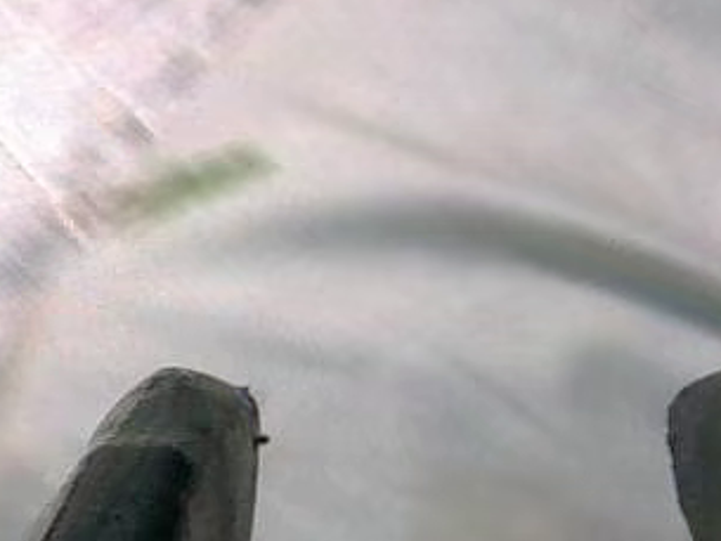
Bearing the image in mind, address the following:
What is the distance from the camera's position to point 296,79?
0.284 meters

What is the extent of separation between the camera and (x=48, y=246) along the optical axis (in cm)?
50.0

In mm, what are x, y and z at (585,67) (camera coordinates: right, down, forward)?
(57, -51, 248)

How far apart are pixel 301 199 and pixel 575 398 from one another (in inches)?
3.45

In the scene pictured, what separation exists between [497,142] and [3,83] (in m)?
0.530

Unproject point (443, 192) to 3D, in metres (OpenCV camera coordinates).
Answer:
(0.019, -0.017, 0.223)

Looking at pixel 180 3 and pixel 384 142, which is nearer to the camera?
pixel 384 142

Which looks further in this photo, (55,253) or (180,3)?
(180,3)

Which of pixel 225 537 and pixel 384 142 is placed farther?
pixel 384 142

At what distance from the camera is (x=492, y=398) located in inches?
7.64

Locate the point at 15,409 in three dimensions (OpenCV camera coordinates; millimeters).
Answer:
(-88, 36, 248)

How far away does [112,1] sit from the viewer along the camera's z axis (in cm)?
83.9

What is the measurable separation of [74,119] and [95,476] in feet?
1.940

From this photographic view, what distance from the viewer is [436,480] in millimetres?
196

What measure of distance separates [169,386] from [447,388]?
11.1 centimetres

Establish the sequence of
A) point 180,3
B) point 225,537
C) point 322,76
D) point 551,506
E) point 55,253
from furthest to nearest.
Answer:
point 180,3, point 55,253, point 322,76, point 551,506, point 225,537

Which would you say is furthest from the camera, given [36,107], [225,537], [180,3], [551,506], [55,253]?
[180,3]

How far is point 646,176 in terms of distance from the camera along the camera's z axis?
20.8 centimetres

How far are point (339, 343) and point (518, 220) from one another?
48 mm

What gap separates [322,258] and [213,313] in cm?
2.9

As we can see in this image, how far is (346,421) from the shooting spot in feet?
0.675

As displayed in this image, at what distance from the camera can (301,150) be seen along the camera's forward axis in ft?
0.834

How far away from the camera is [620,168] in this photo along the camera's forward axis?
0.696 feet
